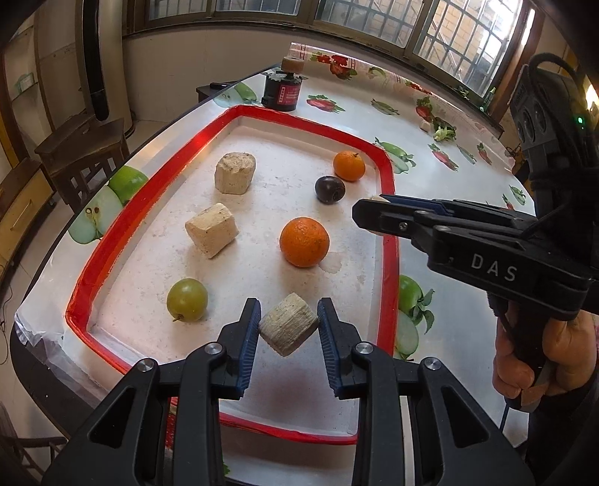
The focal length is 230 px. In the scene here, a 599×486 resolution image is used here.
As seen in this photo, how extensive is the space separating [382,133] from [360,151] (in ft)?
0.465

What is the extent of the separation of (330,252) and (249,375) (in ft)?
0.431

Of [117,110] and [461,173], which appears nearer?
[461,173]

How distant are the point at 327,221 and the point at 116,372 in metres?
0.208

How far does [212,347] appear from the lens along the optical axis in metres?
0.078

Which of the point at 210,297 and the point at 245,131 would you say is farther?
the point at 245,131

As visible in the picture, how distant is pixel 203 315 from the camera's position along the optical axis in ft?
0.464

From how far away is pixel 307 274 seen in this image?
0.572 feet

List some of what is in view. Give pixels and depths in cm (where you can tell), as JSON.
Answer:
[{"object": "green grape", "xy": [186, 299], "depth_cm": 12.3}, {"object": "dark plum", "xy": [330, 190], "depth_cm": 20.5}, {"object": "red-rimmed tray", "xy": [389, 239]}, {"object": "tan block", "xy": [289, 323], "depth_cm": 10.6}, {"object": "red tray", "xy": [112, 239], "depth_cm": 13.2}]

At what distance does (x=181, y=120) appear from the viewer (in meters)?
0.229

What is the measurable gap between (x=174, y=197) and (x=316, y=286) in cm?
14.7

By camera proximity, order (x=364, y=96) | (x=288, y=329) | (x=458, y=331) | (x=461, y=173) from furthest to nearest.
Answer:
(x=364, y=96)
(x=461, y=173)
(x=458, y=331)
(x=288, y=329)

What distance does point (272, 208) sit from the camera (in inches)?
8.03

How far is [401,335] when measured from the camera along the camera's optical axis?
161 millimetres

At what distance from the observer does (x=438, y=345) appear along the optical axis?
0.160 metres

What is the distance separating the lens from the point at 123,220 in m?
0.139

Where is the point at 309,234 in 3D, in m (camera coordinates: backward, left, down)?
(-0.157, -0.014, -0.007)

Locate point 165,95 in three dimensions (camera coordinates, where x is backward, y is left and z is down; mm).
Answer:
(-1337, 962, -1181)
